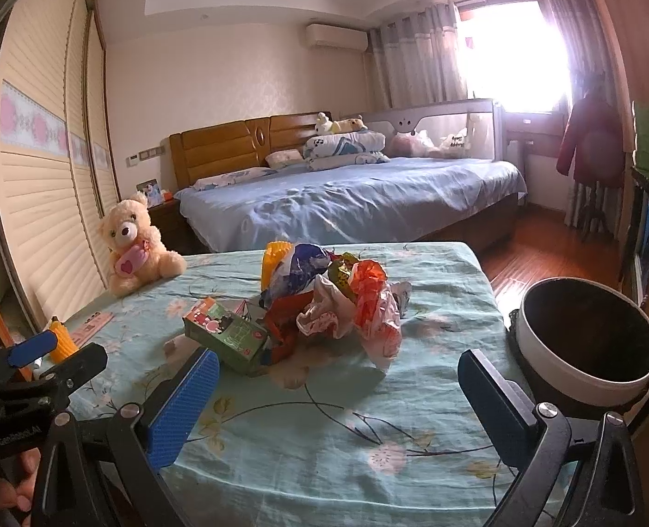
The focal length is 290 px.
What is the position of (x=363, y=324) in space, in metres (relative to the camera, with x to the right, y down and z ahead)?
(0.037, 0.059, 0.270)

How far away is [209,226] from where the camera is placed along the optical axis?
1072mm

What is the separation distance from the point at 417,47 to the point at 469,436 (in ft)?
11.44

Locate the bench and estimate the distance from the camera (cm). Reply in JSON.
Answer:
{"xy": [312, 454], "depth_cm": 18.6}

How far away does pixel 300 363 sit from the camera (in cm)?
29.0

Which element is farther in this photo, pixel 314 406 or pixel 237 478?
pixel 314 406

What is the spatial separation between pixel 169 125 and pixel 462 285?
275.1 centimetres

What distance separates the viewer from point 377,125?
8.071 feet

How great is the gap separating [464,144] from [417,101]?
130.6cm

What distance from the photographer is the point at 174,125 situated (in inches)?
85.28

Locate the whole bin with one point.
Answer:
(585,343)

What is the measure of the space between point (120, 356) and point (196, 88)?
2761 millimetres

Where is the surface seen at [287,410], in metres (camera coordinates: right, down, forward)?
(-0.035, 0.132, 0.232)

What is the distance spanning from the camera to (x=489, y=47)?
1852 mm

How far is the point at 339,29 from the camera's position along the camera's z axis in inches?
100.59

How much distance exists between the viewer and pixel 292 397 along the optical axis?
0.807 feet

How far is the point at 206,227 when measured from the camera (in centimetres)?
114.3

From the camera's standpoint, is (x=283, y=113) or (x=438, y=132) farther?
(x=283, y=113)

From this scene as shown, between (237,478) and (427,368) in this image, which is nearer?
(237,478)
